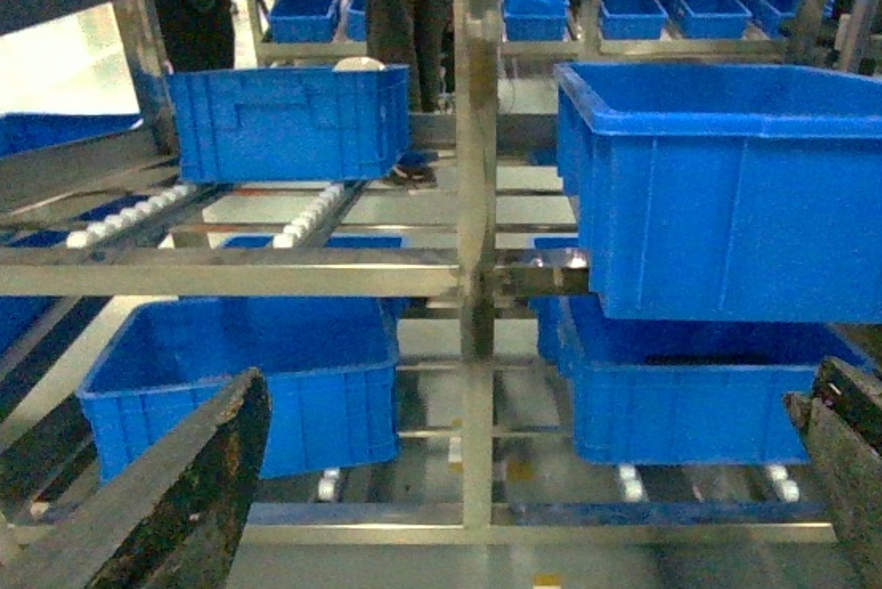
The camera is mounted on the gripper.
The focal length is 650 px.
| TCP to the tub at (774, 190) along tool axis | 14.5 inches |
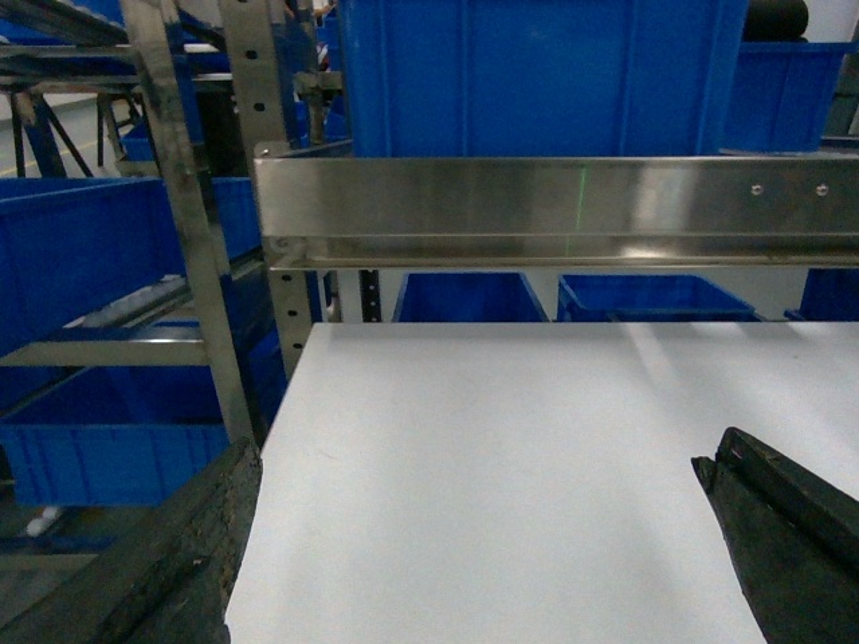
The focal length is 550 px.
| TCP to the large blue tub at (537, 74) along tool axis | 16.8 inches |
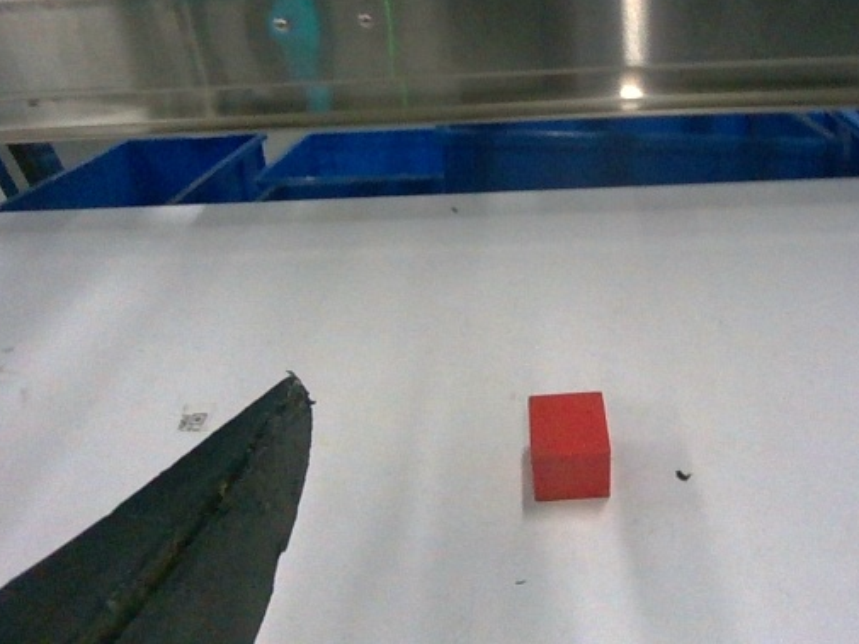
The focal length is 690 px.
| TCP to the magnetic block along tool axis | 5.5 inches |
